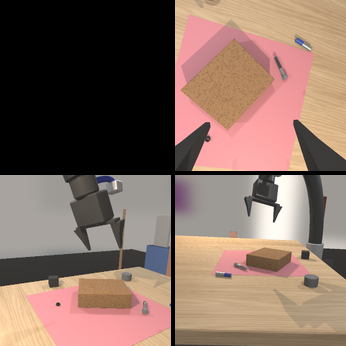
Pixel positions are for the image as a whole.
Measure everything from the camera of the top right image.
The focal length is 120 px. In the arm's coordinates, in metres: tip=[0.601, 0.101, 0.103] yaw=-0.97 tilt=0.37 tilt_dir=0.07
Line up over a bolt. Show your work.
Bolt: pixel (280, 69)
Spot straight below the gripper: (244, 102)
Error right in the picture ≈ 0.086 m
Error up in the picture ≈ 0.064 m
Picture right, in the arm's axes = (cos(yaw), sin(yaw)) = (cos(-0.97), sin(-0.97)) = (0.565, -0.825)
Picture up, in the arm's axes = (-sin(yaw), cos(yaw)) = (0.825, 0.565)
Move = error right · picture right + error up · picture up = 0.086 · (0.565, -0.825) + 0.064 · (0.825, 0.565) = (0.101, -0.035) m
Target = tip + move = (0.601, 0.101) + (0.101, -0.035) = (0.702, 0.066) m
Distance to move = √(0.101² + (-0.035)²) = 0.107 m
Lined up already (within 0.02 m)? 0.107 ≥ 0.02, so no
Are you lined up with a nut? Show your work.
Nut: pixel (206, 140)
Spot straight below the gripper: (244, 102)
Error right in the picture ≈ -0.078 m
Error up in the picture ≈ -0.081 m
Picture right, in the arm's axes = (cos(yaw), sin(yaw)) = (cos(-0.97), sin(-0.97)) = (0.565, -0.825)
Picture up, in the arm's axes = (-sin(yaw), cos(yaw)) = (0.825, 0.565)
Move = error right · picture right + error up · picture up = -0.078 · (0.565, -0.825) + (-0.081) · (0.825, 0.565) = (-0.111, 0.019) m
Target = tip + move = (0.601, 0.101) + (-0.111, 0.019) = (0.490, 0.120) m
Distance to move = √((-0.111)² + 0.019²) = 0.113 m
Lined up (within 0.02 m)? 0.113 ≥ 0.02, so no
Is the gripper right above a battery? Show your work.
Battery: pixel (303, 44)
Spot straight below the gripper: (244, 102)
Error right in the picture ≈ 0.144 m
Error up in the picture ≈ 0.122 m
Picture right, in the arm's axes = (cos(yaw), sin(yaw)) = (cos(-0.97), sin(-0.97)) = (0.565, -0.825)
Picture up, in the arm's axes = (-sin(yaw), cos(yaw)) = (0.825, 0.565)
Move = error right · picture right + error up · picture up = 0.144 · (0.565, -0.825) + 0.122 · (0.825, 0.565) = (0.182, -0.050) m
Target = tip + move = (0.601, 0.101) + (0.182, -0.050) = (0.783, 0.051) m
Distance to move = √(0.182² + (-0.050)²) = 0.189 m
Lined up (within 0.02 m)? 0.189 ≥ 0.02, so no
